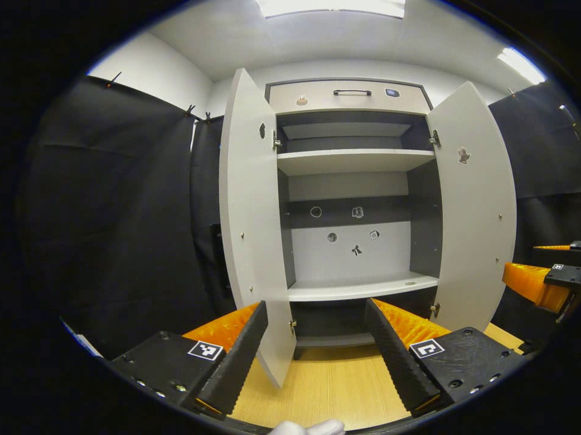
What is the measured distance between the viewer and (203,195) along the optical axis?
0.909m

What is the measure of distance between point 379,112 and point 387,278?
2.066 ft

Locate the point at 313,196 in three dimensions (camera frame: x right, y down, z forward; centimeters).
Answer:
(8.7, -9.0, 72.3)

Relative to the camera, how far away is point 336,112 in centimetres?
44.7

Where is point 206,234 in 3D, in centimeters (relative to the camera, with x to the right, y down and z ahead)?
(-42.4, 9.1, 90.8)

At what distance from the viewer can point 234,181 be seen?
25.5 centimetres

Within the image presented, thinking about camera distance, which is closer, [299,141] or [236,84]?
[236,84]

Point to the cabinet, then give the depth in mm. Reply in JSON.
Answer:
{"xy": [351, 180], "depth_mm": 699}

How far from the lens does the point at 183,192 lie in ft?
2.784

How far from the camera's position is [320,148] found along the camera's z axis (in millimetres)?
690

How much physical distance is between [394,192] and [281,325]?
656 millimetres

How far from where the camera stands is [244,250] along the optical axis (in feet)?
0.896

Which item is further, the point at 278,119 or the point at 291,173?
the point at 291,173

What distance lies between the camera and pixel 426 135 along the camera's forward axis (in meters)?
0.417

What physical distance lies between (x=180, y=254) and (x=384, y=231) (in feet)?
2.964

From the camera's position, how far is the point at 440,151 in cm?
36.5

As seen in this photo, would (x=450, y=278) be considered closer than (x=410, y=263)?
Yes

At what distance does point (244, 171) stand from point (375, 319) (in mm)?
276
